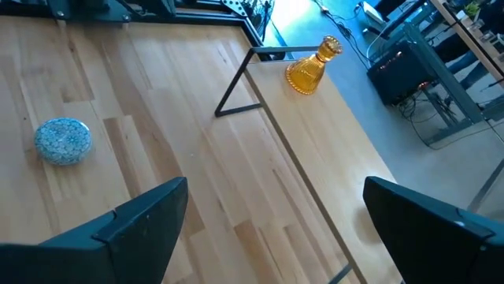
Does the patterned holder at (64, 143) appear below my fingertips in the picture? no
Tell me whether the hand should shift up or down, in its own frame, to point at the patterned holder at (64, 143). down
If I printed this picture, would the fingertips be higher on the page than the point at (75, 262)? yes
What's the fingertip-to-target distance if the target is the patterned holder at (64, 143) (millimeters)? roughly 351 millimeters
